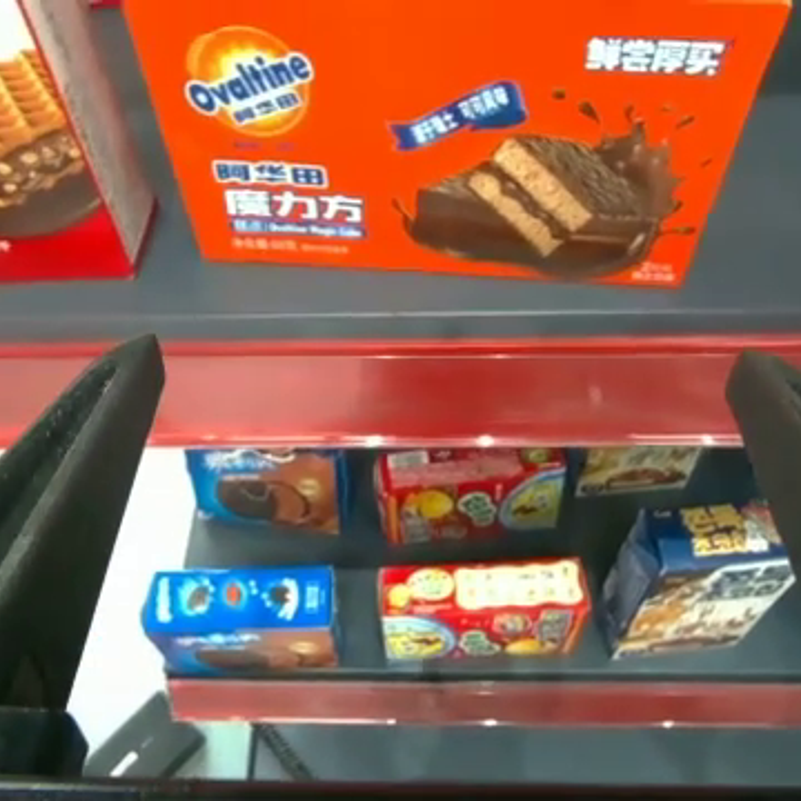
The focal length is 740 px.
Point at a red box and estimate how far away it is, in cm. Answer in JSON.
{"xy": [503, 608], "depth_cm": 51.6}
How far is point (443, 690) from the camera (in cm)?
56.0
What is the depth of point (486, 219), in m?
0.237
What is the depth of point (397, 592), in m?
0.526
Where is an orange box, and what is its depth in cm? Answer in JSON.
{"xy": [468, 136], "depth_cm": 21.3}
